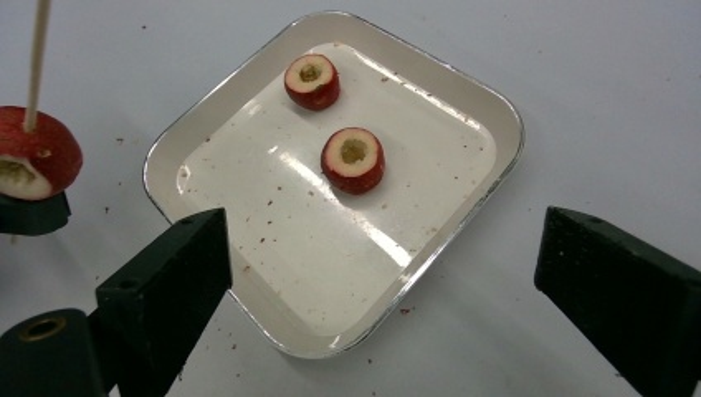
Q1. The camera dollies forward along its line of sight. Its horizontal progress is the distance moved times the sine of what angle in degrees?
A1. 26 deg

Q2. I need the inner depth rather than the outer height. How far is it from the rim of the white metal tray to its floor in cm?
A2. 1.5 cm

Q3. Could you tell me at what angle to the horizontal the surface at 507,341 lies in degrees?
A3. 0 deg

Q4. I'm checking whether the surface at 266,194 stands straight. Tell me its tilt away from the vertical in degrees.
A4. 89 deg

